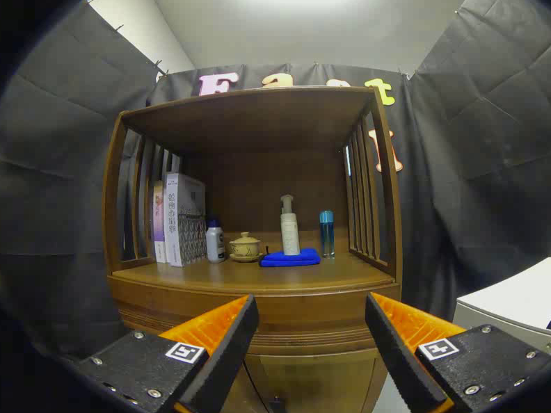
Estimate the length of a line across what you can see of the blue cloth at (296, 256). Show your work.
Real span ≈ 13.6 cm
Edges: (261, 259), (319, 255)
Span in pixels = √((319 − 261)² + (259 − 255)²) = 58 px
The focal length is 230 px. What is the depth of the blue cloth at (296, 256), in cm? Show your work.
Distance = focal length × real span ÷ span in pixels = 230 × 13.6 ÷ 58 = 53.9 cm
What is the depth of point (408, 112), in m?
1.22
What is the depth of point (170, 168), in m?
0.59
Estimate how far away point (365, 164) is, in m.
0.48
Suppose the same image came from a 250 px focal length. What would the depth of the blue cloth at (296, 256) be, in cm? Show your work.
Distance = focal length × real span ÷ span in pixels = 250 × 13.6 ÷ 58 = 58.6 cm
